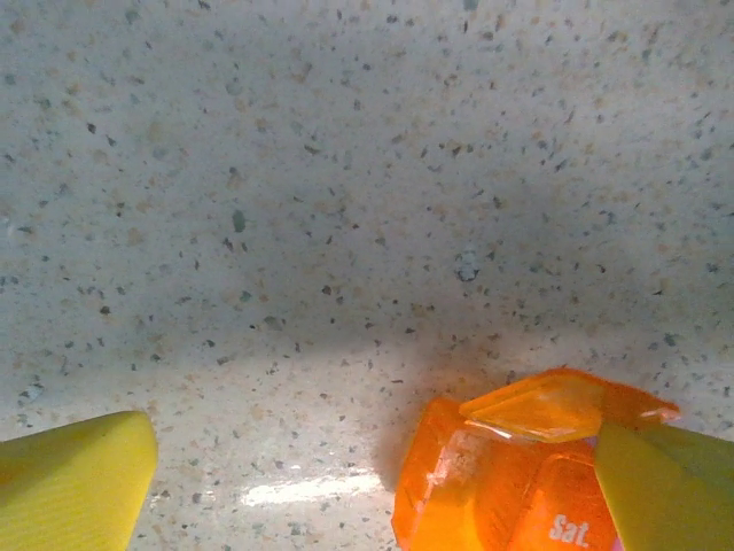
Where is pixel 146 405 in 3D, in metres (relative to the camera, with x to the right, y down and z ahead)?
(-0.059, 0.035, 0.119)

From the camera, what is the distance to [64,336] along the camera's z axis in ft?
0.374

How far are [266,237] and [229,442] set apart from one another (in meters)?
0.058

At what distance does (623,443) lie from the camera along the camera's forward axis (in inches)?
3.22

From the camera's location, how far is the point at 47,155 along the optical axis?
109 mm

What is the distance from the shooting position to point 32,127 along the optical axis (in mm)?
107

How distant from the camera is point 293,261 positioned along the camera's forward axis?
0.120 meters

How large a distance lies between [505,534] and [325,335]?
0.071 meters

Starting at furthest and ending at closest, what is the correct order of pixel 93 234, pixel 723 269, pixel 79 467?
pixel 723 269 → pixel 93 234 → pixel 79 467

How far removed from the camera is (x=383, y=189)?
12.2 cm

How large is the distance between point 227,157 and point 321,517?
0.344ft

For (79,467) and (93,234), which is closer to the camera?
(79,467)

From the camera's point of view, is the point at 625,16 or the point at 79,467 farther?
the point at 625,16

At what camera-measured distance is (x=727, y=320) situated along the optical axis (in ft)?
0.470

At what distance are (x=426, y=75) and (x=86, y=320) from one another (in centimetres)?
11.0

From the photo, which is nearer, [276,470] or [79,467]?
[79,467]

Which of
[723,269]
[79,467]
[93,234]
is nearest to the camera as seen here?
[79,467]

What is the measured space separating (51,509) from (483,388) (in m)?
0.106

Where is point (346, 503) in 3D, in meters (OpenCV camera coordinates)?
(-0.006, 0.067, 0.131)

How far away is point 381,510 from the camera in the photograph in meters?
0.133

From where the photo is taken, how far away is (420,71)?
0.119 m

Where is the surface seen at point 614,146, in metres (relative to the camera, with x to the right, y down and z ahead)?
(0.073, -0.038, 0.130)

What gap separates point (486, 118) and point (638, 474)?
0.302 feet
